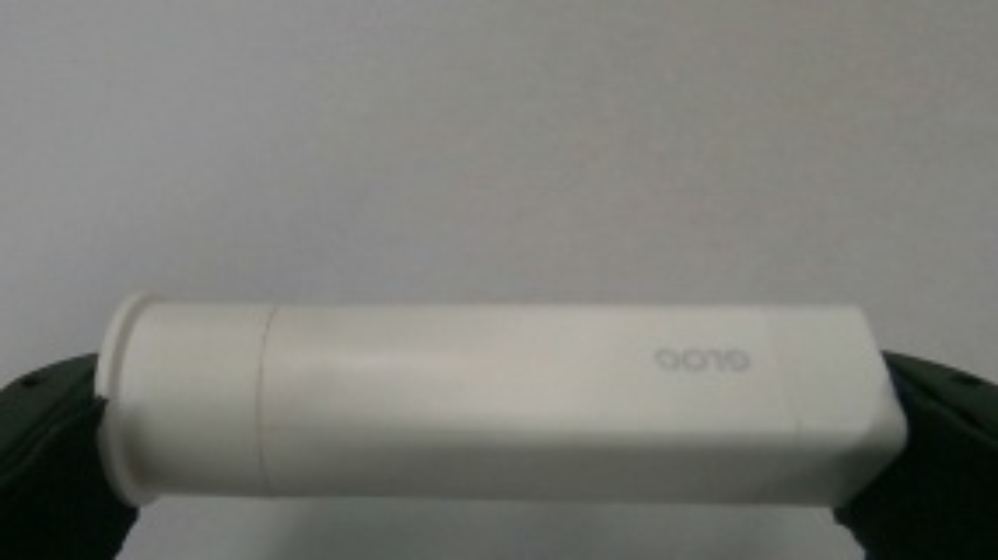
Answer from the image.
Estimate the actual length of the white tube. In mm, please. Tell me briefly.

In the real world, the longest dimension of the white tube is about 79 mm.

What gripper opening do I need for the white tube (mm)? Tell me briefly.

The white tube is approximately 20 mm in width.

